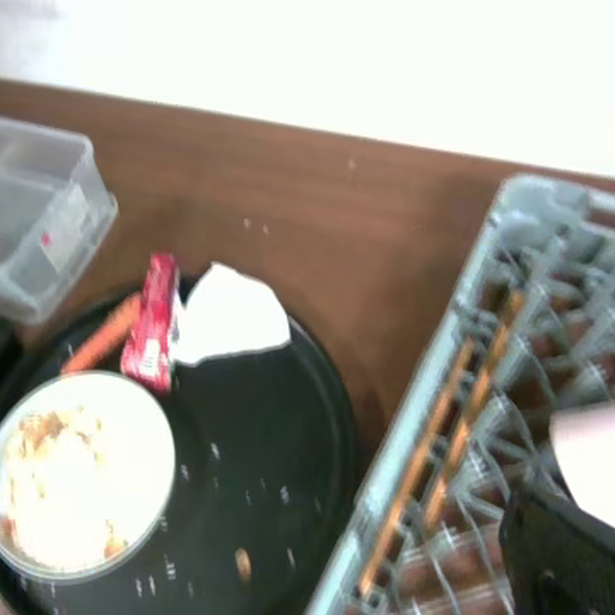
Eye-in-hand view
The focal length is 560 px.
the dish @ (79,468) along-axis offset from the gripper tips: 32.6 centimeters
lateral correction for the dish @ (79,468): Left
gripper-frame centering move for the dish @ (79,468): 13.8 centimeters left; 27.5 centimeters down
